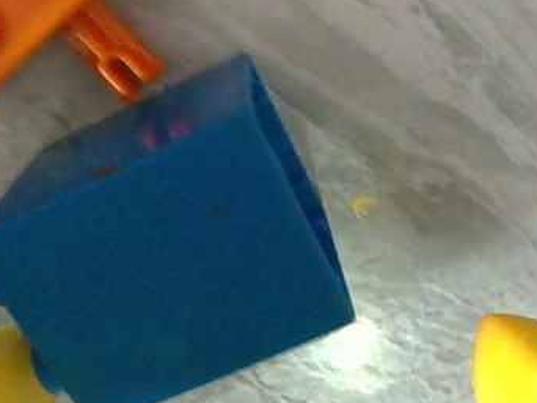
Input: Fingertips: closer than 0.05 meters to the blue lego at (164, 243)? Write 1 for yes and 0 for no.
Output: 1
